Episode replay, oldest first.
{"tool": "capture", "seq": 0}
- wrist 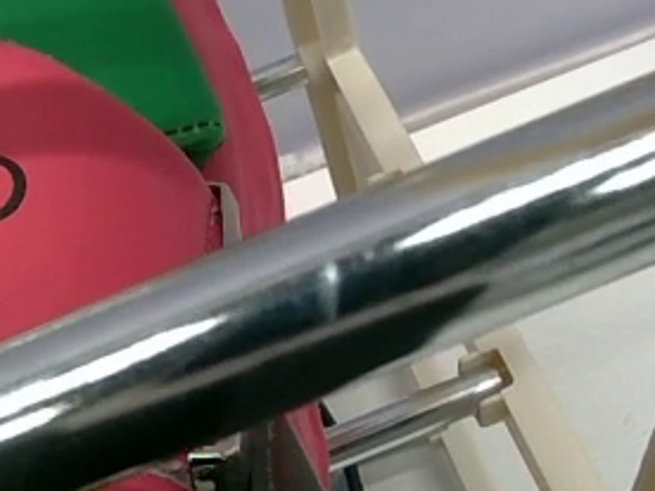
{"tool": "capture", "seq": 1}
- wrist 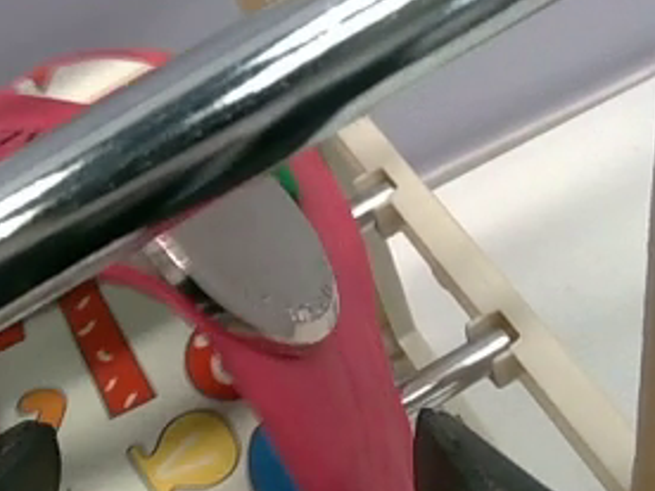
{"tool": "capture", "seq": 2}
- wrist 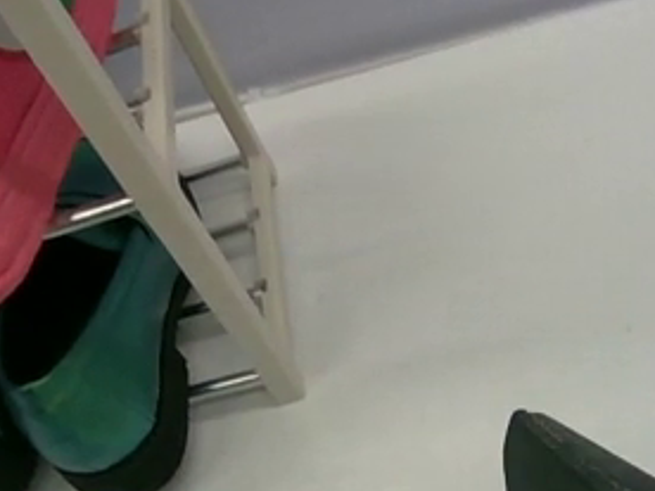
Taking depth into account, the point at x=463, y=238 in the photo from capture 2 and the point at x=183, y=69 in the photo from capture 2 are 0.27 meters apart.
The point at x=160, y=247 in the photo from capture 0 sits 0.11 meters from the camera.
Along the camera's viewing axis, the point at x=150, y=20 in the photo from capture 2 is 0.48 meters out.
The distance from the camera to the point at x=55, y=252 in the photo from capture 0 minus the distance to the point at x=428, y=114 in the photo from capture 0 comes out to -0.41 meters.
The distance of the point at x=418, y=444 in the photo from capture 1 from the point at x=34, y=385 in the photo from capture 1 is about 0.10 meters.
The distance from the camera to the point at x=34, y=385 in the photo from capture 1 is 0.21 meters.
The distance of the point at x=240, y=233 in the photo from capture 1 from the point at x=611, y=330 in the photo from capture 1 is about 0.32 meters.
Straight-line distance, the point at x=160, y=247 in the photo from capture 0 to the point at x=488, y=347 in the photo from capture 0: 0.12 meters.
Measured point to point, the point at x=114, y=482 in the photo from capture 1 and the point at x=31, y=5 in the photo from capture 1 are 0.23 meters apart.
